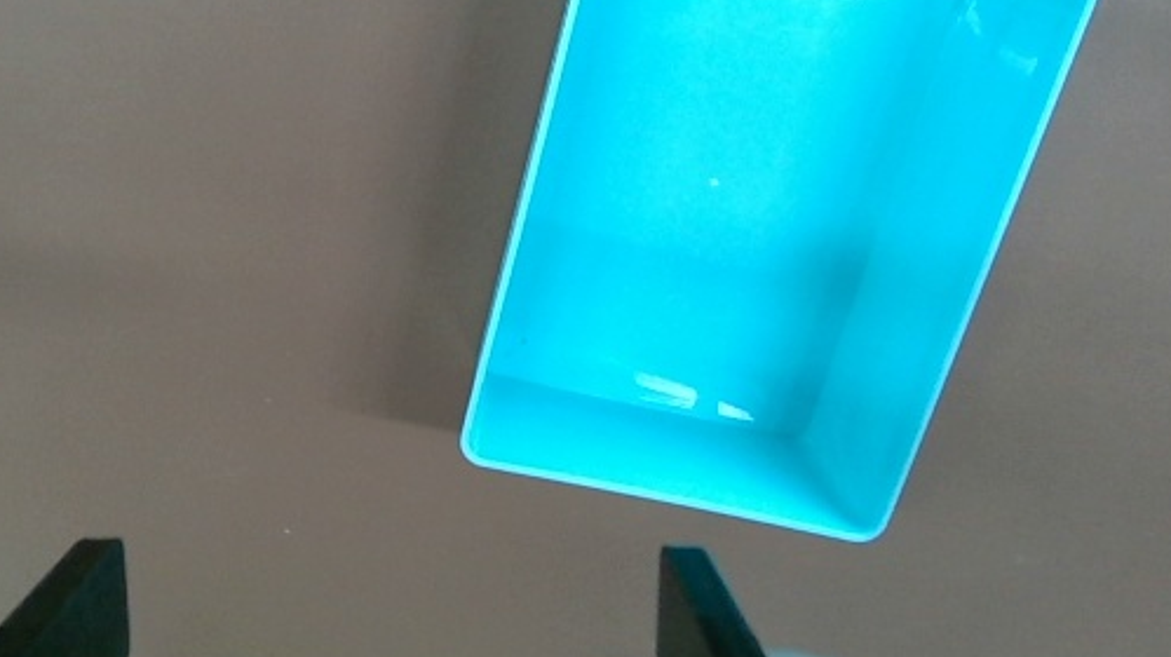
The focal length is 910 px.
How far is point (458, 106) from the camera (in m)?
0.54
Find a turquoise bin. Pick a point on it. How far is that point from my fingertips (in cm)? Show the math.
Where the fingertips would meet: pixel (401, 566), depth ~ 16.4 cm
Turquoise bin: pixel (808, 78), depth ~ 53.5 cm
Forward = object depth - fingertip depth = 53.5 - 16.4 = 37.1 cm
Right of the fingertips ~ 21.6 cm
Down from the fingertips ~ -15.3 cm
Total distance = sqrt(forward**2 + right**2 + down**2) = sqrt(37.1**2 + 21.6**2 + (-15.3)**2) = 45.6 cm
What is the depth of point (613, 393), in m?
0.59
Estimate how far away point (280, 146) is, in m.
0.55
